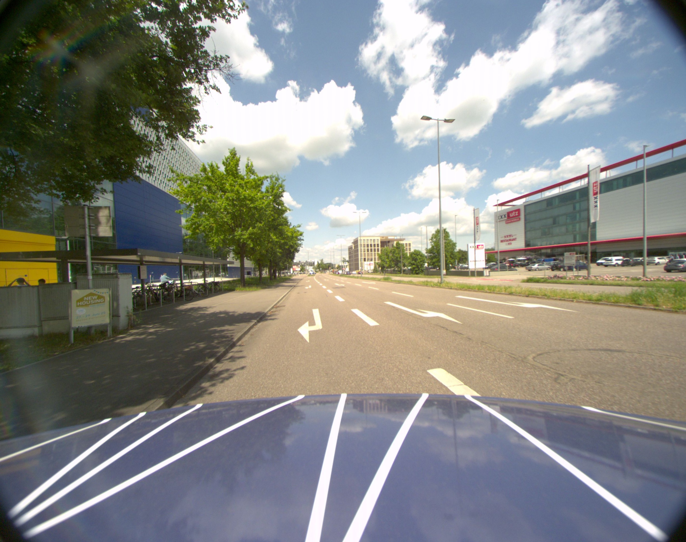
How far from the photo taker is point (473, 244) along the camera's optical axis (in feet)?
136

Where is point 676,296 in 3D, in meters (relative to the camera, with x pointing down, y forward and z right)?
(0.61, 6.51, 8.98)

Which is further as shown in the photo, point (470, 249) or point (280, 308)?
point (470, 249)

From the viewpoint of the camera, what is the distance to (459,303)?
9.98 meters

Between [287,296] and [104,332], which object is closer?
[104,332]

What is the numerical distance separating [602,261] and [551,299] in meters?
61.0

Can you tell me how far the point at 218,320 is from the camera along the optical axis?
29.0 feet

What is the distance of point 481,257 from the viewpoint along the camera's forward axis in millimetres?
41731

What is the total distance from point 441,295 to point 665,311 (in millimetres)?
7397

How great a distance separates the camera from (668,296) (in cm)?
650

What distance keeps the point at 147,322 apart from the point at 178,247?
4282 centimetres

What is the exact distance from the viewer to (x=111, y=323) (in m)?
6.45

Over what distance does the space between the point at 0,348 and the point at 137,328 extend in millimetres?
2604

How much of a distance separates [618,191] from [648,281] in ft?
245

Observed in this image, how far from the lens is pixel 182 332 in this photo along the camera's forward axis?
276 inches

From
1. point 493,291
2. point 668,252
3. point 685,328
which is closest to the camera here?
point 685,328

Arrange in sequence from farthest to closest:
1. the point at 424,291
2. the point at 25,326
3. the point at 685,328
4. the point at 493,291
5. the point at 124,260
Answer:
1. the point at 424,291
2. the point at 493,291
3. the point at 124,260
4. the point at 25,326
5. the point at 685,328

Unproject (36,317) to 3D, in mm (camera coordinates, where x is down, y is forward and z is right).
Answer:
(1158, 6340, -8100)

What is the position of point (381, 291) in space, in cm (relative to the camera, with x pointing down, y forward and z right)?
(126, 1732, 270)

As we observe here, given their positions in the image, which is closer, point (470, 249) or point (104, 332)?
point (104, 332)

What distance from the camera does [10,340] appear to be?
625cm

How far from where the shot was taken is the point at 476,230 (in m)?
39.1

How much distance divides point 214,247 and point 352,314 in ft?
80.4
